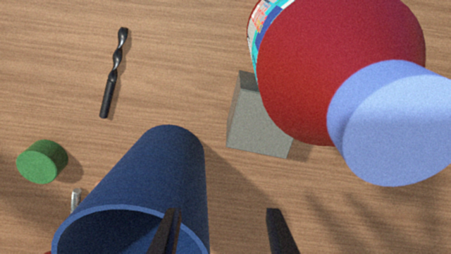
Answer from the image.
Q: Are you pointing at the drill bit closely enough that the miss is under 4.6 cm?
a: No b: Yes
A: a
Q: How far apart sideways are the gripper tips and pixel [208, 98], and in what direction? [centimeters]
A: Left by 1.3 cm.
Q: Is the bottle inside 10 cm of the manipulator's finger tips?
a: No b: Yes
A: b
